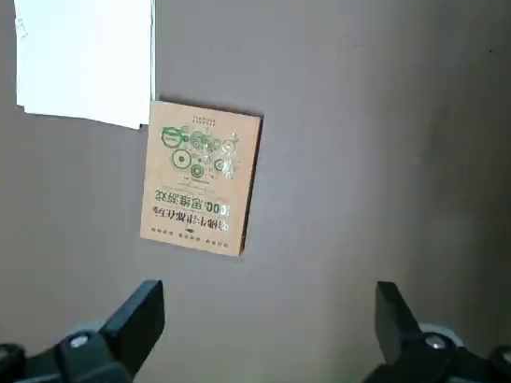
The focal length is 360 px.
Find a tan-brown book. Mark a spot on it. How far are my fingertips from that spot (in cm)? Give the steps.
Where the fingertips would meet: at (272, 287), depth ≈ 15.6 cm
Tan-brown book: at (201, 149), depth ≈ 56.7 cm
Forward = object depth - fingertip depth = 56.7 - 15.6 = 41.1 cm
Right of the fingertips ≈ -13.2 cm
Down from the fingertips ≈ -8.1 cm
Straight-line distance = √(forward² + right² + down²) = √(41.1² + (-13.2)² + (-8.1)²) = 43.9 cm
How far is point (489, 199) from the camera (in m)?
0.559
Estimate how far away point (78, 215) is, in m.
0.622
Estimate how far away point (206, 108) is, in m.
0.564
